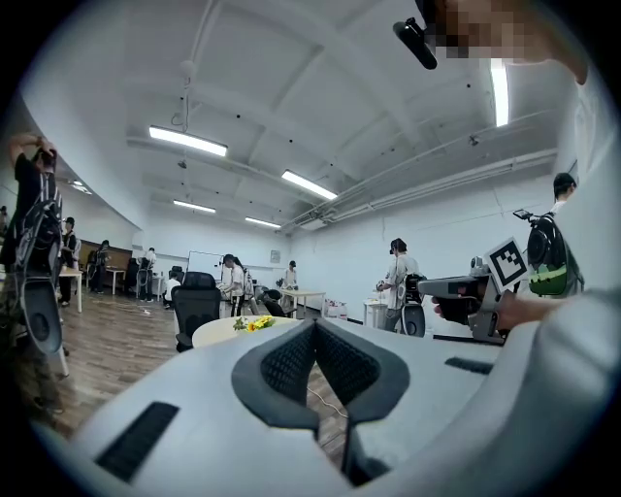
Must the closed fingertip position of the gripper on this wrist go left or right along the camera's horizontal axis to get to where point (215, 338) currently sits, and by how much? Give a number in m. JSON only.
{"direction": "left", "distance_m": 0.645}

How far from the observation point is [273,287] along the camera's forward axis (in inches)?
249.05

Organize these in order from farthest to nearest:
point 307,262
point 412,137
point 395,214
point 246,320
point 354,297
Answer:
point 307,262 > point 354,297 > point 395,214 > point 412,137 > point 246,320

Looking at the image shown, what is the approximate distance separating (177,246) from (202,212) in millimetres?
1558

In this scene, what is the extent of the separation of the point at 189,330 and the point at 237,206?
15.011ft

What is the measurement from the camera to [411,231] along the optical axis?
2970mm

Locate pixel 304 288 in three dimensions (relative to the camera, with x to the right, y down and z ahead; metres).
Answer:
(-0.311, 1.642, 5.626)

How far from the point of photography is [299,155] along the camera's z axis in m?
3.015

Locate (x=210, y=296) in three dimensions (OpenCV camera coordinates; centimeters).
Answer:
(-106.2, 51.6, 130.7)

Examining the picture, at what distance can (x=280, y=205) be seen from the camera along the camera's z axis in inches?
198.46

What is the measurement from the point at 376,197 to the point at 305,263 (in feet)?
11.872

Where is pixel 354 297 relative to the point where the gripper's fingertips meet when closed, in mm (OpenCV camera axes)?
(1169, 1347, 3748)

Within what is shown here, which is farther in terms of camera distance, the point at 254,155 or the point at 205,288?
the point at 254,155

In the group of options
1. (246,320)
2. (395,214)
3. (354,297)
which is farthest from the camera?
(354,297)

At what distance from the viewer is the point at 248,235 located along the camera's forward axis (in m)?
5.936

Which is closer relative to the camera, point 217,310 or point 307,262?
point 217,310

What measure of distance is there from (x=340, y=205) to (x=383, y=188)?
147.5cm

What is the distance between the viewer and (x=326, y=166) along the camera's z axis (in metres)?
3.328

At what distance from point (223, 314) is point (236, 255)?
3907mm

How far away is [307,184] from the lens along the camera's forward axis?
8.882ft

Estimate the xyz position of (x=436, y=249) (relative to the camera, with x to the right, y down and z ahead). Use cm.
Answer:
(257.2, 6.0, 251.6)

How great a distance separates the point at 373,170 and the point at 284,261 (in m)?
5.260

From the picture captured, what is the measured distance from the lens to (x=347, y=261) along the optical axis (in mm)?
4262

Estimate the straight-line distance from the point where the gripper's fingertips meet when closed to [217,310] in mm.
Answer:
1711

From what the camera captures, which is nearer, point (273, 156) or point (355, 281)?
point (273, 156)

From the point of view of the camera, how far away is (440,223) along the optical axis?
2502mm

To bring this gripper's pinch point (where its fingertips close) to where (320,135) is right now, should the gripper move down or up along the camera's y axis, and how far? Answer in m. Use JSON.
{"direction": "up", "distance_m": 2.300}
